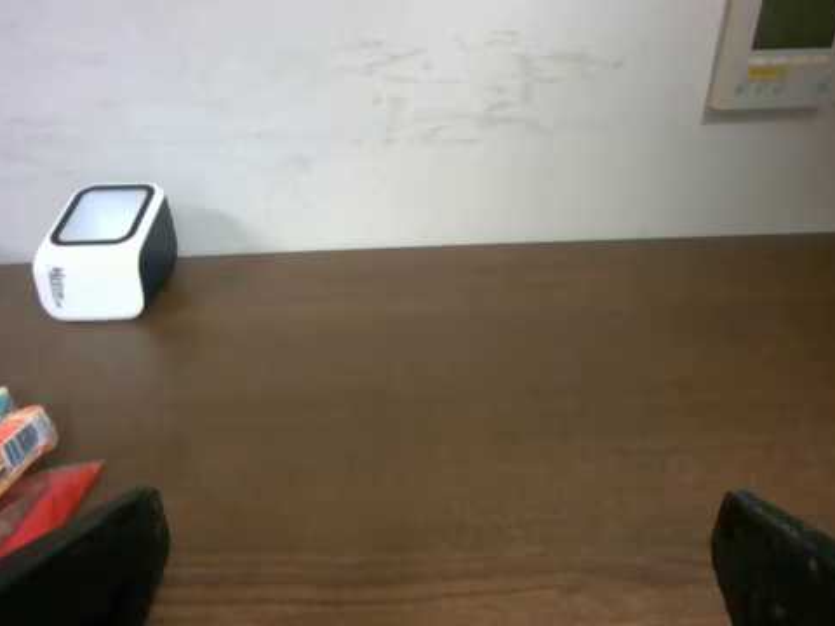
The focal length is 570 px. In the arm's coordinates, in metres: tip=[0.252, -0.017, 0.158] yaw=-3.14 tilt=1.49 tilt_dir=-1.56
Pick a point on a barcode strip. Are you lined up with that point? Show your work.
Barcode strip: pixel (21, 444)
Where the gripper would land if lowered vertically: below the image
Error right in the image ≈ -0.215 m
Error up in the image ≈ 0.146 m
Image right, in the arm's axes = (cos(yaw), sin(yaw)) = (cos(-3.14), sin(-3.14)) = (-1.000, -0.002)
Image up, in the arm's axes = (-sin(yaw), cos(yaw)) = (0.002, -1.000)
Move = error right × image right + error up × image up = -0.215 × (-1.000, -0.002) + 0.146 × (0.002, -1.000) = (0.215, -0.146) m
New position = tip + move = (0.252, -0.017) + (0.215, -0.146) = (0.467, -0.163) m
Length of the move = √(0.215² + (-0.146)²) = 0.260 m
Lined up (within 0.02 m)? 0.260 ≥ 0.02, so no
